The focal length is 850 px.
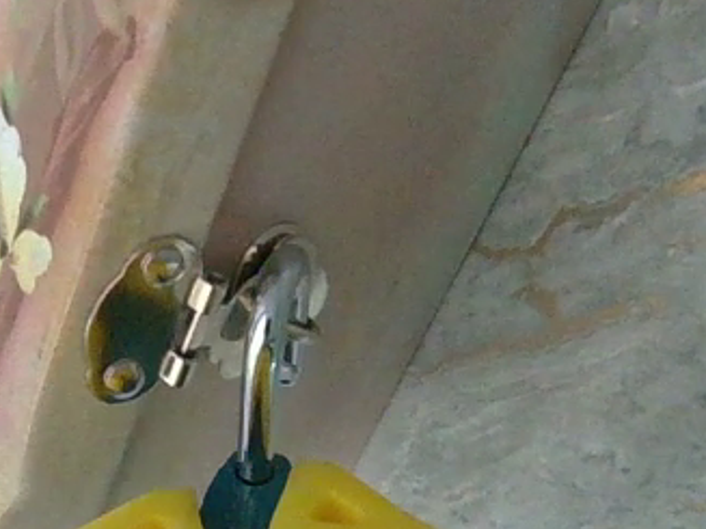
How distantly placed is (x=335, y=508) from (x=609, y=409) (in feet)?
0.23

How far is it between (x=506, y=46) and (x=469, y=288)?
0.05 m

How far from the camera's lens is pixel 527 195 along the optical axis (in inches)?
5.87

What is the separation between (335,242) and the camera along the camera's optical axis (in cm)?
12.3

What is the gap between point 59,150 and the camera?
9.5 cm

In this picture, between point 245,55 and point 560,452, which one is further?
point 560,452

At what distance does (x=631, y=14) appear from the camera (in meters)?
0.14

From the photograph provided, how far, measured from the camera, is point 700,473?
135 mm

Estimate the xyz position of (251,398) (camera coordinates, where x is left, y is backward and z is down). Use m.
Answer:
(0.012, -0.095, 0.015)

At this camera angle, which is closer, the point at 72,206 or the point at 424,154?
the point at 72,206

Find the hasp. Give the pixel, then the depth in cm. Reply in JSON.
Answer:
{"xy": [141, 322], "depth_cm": 9.8}

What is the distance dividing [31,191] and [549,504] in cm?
10.0

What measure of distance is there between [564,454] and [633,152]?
5.1cm

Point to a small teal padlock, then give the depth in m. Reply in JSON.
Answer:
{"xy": [242, 486], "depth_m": 0.089}

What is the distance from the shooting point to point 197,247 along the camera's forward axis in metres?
0.10

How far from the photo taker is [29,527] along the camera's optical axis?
11.2cm

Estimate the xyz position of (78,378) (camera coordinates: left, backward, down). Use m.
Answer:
(0.034, -0.101, 0.014)

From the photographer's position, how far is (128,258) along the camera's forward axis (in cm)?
9.4

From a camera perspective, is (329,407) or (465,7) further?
(329,407)
